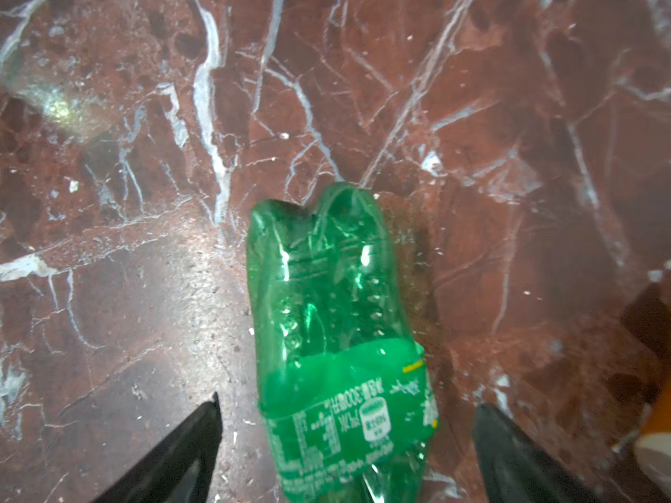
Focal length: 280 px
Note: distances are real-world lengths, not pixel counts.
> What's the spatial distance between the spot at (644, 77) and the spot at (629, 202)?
2.4 inches
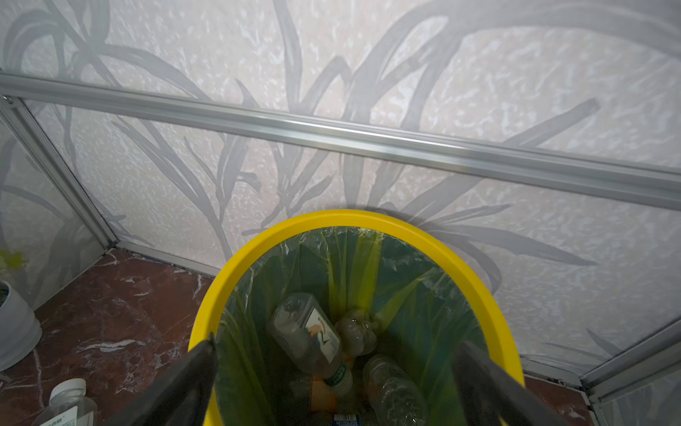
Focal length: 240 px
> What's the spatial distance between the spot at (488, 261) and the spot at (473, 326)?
8.2 inches
